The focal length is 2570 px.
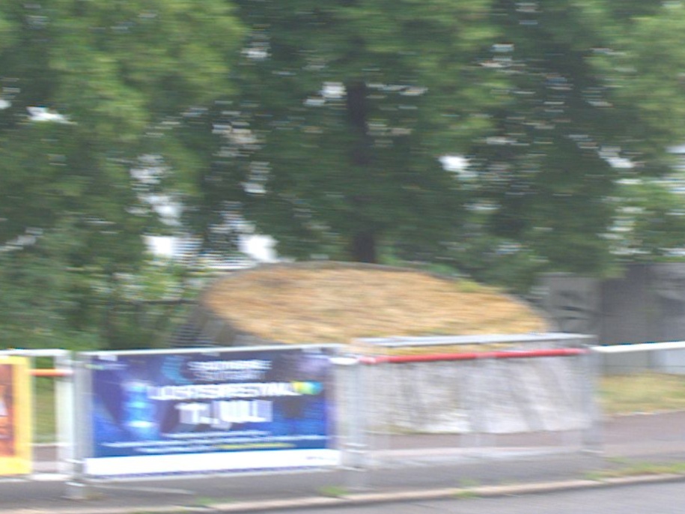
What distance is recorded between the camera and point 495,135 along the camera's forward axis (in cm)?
3023

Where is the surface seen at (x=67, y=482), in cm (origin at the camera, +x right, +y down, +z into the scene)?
(-201, 164, 1868)

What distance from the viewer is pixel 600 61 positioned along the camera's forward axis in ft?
106

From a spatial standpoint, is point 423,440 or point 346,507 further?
point 423,440

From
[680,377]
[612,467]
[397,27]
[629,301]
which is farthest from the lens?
[629,301]

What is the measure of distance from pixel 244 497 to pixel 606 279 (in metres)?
17.1

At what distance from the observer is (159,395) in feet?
60.4

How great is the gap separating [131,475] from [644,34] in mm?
13403

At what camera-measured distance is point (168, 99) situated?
1078 inches

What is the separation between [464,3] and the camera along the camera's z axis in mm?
29541

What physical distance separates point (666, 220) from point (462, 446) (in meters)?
14.2

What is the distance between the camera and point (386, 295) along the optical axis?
25435 mm

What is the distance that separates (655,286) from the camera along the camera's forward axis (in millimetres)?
34379

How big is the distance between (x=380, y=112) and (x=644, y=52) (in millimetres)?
3882

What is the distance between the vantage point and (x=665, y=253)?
1388 inches

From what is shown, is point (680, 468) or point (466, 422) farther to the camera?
point (466, 422)

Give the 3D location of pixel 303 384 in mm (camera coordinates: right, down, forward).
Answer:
(-285, 921, 18625)

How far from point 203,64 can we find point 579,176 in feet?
23.8

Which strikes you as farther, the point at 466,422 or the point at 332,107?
the point at 332,107

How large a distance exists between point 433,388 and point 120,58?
4.20 m

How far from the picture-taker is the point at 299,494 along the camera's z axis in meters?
18.4

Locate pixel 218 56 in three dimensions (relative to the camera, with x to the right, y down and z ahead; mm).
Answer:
(-1246, -2010, 25959)

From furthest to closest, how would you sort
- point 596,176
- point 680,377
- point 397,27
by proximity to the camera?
point 596,176
point 397,27
point 680,377
